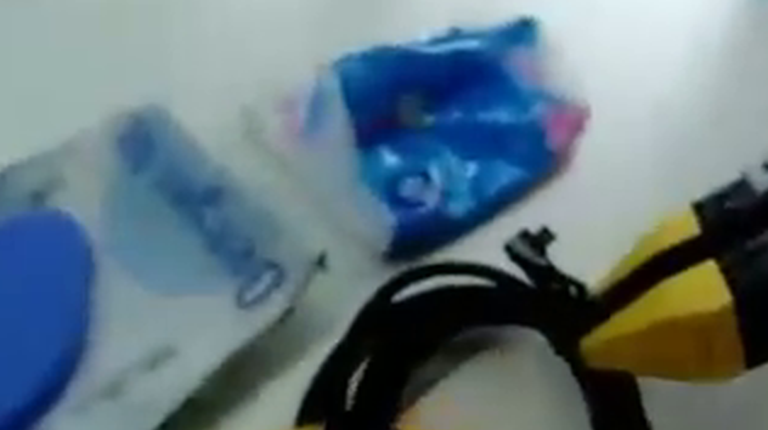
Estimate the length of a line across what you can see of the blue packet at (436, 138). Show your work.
Physical size ≈ 7.5 cm
Edges: (381, 46), (486, 221)
Apparent size = √((486 - 381)² + (221 - 46)²) = 204 px
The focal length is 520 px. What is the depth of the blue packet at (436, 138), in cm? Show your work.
Depth = focal length × physical size / apparent size = 520 × 7.5 / 204 = 19.1 cm
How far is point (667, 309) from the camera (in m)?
0.113
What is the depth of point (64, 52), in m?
0.237
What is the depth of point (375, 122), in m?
0.187
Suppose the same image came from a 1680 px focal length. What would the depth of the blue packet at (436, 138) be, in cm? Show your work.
Depth = focal length × physical size / apparent size = 1680 × 7.5 / 204 = 61.8 cm
